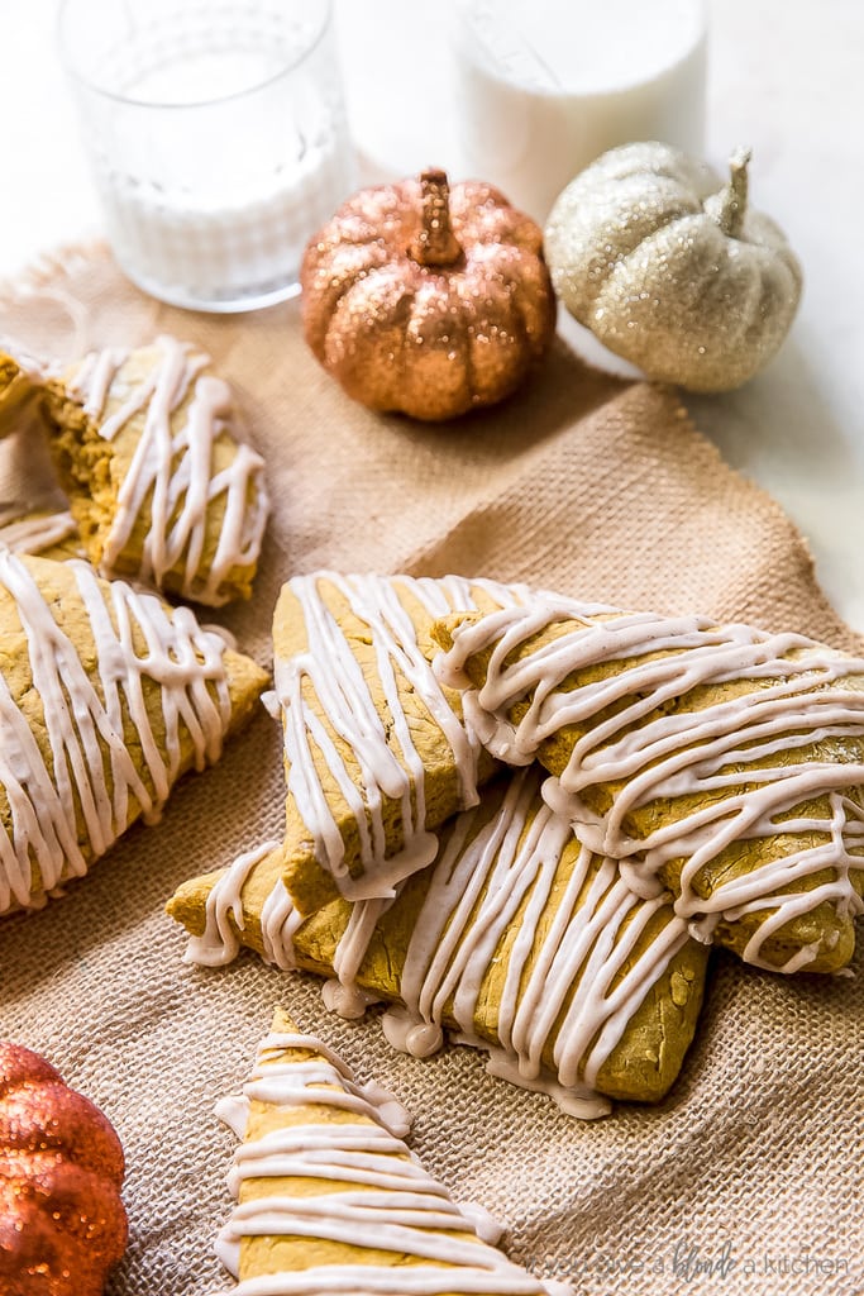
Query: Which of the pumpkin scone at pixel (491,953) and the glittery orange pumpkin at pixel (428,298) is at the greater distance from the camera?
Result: The glittery orange pumpkin is more distant.
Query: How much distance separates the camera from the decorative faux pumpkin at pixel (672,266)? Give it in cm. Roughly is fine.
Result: 59 cm.
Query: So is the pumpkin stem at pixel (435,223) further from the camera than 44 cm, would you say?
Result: Yes.
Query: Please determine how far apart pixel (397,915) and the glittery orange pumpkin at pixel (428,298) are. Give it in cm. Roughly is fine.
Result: It comes to 18 cm.
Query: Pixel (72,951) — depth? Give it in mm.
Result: Somewhere near 566 mm.
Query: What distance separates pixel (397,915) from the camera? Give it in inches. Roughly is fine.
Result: 21 in.
